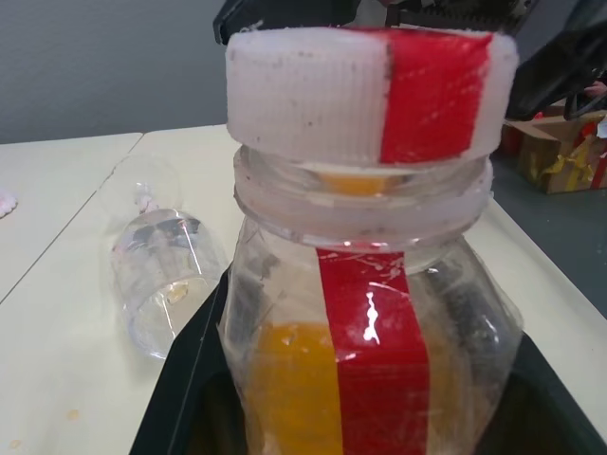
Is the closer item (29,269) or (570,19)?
(570,19)

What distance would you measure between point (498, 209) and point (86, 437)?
35.2 cm

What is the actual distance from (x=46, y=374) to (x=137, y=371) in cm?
5.8

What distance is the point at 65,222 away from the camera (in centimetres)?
37.1

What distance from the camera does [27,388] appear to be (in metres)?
0.215

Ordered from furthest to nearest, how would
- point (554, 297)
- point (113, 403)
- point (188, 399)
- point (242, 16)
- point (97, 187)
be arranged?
1. point (97, 187)
2. point (554, 297)
3. point (113, 403)
4. point (242, 16)
5. point (188, 399)

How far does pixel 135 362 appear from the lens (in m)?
0.224

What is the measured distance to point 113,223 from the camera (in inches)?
14.11

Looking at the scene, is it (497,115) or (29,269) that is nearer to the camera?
(497,115)

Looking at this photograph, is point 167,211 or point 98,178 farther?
point 98,178

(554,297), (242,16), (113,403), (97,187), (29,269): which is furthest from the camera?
(97,187)

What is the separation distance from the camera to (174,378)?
0.198 feet

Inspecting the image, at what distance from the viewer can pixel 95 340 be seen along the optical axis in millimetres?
240

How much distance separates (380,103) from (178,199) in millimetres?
348

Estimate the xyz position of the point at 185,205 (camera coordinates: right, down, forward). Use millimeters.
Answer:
(-117, -23, 367)

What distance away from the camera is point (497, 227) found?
1.049ft

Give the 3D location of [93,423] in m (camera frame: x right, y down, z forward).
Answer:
(-0.112, 0.103, 0.195)

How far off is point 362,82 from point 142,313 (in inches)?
9.13

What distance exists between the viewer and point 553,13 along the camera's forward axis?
7.8 cm

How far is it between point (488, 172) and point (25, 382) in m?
0.271

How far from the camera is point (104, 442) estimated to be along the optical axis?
0.186m

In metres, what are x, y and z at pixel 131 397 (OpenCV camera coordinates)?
(-0.096, 0.094, 0.205)

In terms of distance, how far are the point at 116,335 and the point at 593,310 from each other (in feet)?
1.021
